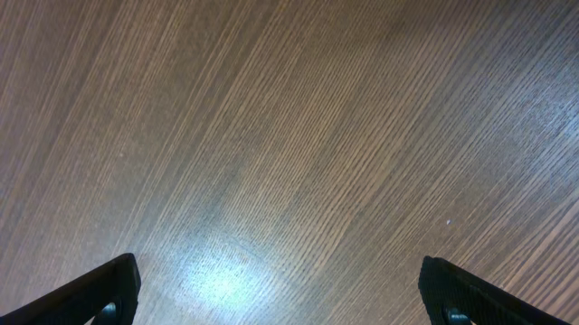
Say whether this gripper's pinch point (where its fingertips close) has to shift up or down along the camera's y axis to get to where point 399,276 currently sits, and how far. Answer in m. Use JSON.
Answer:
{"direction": "down", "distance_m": 0.057}

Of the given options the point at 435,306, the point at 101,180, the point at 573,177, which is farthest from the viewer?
the point at 101,180

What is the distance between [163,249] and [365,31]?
0.253 meters

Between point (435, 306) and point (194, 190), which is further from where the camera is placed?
point (194, 190)

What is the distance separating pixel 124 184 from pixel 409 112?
0.252 metres

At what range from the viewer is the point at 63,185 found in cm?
28.1

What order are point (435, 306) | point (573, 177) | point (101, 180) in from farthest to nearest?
point (101, 180)
point (573, 177)
point (435, 306)

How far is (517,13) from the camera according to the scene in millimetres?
195

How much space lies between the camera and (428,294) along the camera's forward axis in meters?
0.091

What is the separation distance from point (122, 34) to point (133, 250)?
19.5 cm

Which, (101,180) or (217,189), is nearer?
(217,189)

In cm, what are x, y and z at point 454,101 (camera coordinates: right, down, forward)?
(12.0, -4.3, 20.9)

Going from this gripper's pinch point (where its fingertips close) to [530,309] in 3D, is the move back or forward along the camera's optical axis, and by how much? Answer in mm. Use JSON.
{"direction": "back", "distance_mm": 34}

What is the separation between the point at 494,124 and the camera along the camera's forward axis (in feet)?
0.677

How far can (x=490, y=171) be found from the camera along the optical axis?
211 millimetres

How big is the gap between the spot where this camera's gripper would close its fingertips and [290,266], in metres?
0.163

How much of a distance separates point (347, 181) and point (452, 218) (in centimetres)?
8.3

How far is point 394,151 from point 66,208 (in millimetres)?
308

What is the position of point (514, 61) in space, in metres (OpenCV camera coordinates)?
(0.156, -0.068, 0.199)

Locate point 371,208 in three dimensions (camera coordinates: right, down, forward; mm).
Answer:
(66, 37, 230)

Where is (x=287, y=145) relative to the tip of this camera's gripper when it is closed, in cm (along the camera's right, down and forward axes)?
(0.1, -4.7, 14.1)

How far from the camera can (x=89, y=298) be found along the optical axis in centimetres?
7.0

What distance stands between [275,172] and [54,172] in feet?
0.719

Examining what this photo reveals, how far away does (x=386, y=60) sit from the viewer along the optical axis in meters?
0.214

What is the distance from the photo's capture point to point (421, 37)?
0.682 feet

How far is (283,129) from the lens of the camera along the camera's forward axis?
234mm
